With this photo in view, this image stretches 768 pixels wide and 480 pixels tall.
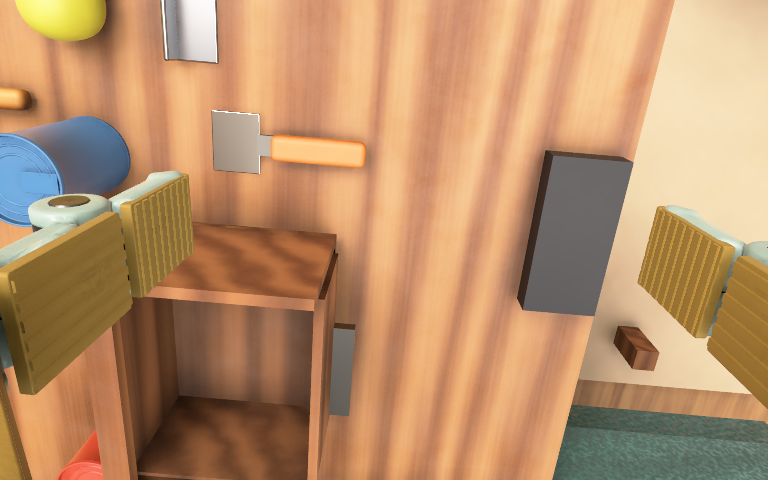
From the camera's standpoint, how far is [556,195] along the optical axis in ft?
1.282

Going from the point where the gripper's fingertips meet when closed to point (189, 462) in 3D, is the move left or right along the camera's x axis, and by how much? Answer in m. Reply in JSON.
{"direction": "left", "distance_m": 0.166}

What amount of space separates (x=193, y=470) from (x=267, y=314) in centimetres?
13.2

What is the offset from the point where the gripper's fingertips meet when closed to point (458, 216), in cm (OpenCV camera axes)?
(4.8, -1.5, 22.2)

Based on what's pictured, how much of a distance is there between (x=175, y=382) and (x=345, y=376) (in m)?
0.173

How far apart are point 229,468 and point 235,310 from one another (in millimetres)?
125

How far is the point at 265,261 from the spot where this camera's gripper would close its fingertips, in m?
0.194

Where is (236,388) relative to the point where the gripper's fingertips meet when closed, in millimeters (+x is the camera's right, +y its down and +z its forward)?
(-149, 141, 271)

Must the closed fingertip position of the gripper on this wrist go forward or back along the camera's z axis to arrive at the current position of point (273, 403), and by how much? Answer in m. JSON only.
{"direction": "forward", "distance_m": 0.275}

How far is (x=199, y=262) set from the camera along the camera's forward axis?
1.167 feet

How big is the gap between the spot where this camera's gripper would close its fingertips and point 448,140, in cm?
21.7

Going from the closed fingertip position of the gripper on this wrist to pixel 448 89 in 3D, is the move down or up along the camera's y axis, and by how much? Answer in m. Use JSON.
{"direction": "up", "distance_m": 0.109}

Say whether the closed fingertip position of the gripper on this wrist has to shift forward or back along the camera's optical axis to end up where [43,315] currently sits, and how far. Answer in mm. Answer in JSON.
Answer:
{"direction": "back", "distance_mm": 79}

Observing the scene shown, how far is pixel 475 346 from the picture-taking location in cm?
46.5

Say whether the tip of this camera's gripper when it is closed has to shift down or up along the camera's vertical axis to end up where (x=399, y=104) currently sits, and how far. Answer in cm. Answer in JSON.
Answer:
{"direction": "up", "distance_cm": 9.9}

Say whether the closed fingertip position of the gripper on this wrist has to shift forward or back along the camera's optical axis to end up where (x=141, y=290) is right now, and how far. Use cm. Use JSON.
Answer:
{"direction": "back", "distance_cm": 3.3}

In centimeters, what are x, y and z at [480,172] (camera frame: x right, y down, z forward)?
(7.7, -5.4, 40.8)

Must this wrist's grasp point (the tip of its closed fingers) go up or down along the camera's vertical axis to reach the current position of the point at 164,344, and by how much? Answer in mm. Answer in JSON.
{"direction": "down", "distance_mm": 93}

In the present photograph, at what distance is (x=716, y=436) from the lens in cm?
82.1

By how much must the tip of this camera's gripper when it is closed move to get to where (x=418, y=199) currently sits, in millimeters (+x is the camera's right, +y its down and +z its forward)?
(15, -28, 218)
